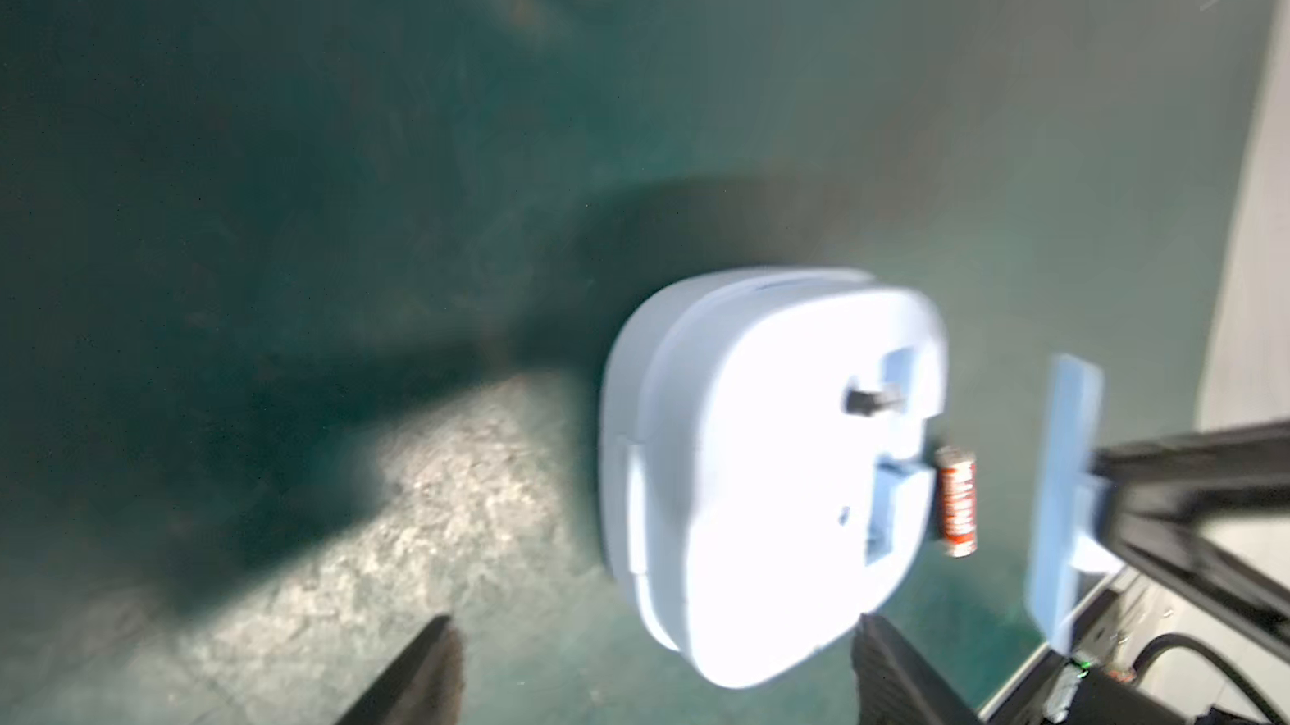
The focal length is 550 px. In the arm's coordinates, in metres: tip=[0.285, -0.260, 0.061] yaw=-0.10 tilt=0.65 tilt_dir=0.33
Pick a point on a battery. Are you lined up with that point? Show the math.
Battery: at (957, 464)
Where the gripper would land if it went straight down: (547, 533)
Offset right in the picture ≈ 0.180 m
Offset up in the picture ≈ -0.025 m, after correcting for the viewing angle (in raw pixels, the point is above the landing spot)
Picture right, in the arm's axes = (cos(yaw), sin(yaw)) = (cos(-0.10), sin(-0.10)) = (0.995, -0.100)
Picture up, in the arm's axes = (-sin(yaw), cos(yaw)) = (0.100, 0.995)
Move = offset right * picture right + offset up * picture up = 0.180 * (0.995, -0.100) + (-0.025) * (0.100, 0.995) = (0.177, -0.043) m
Goal = tip + move = (0.285, -0.260) + (0.177, -0.043) = (0.462, -0.303) m
Length of the move = sqrt(0.177^2 + (-0.043)^2) = 0.182 m
Lined up (within 0.02 m)? 0.182 >= 0.02, so no
